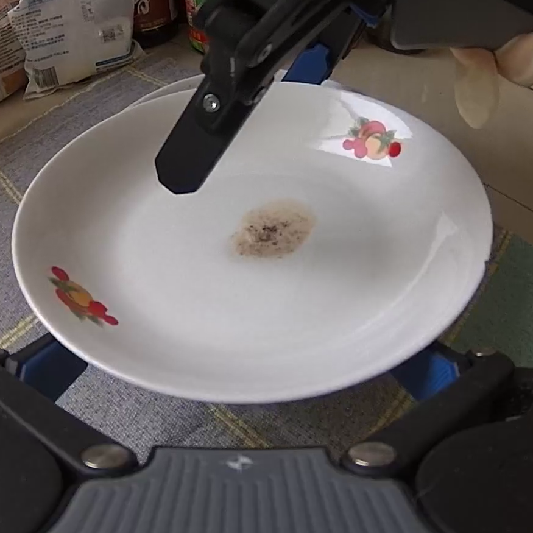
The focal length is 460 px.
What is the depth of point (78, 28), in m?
0.33
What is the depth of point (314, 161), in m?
0.21
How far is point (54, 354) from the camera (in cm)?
11.2
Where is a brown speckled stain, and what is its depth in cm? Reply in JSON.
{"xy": [271, 228], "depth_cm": 18.6}
